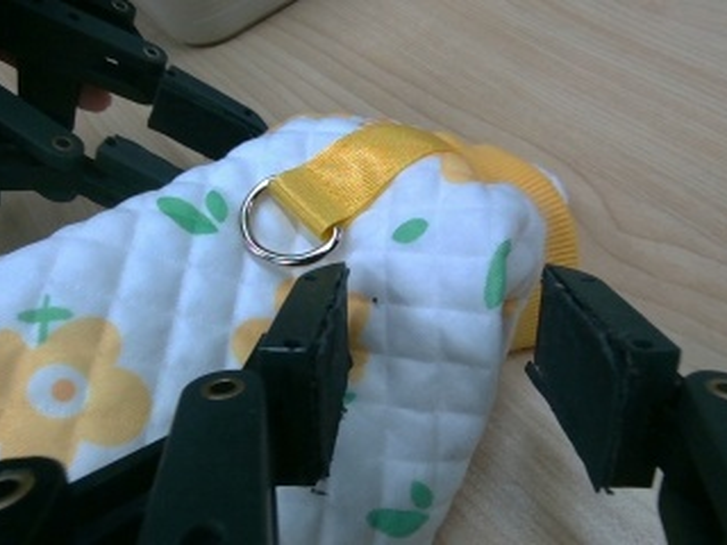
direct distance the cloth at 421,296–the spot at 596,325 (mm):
36
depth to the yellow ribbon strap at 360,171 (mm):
112
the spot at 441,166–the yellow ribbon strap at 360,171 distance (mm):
18
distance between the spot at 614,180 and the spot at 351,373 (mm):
129
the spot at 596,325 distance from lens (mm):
74
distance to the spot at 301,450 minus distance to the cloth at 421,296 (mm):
-30
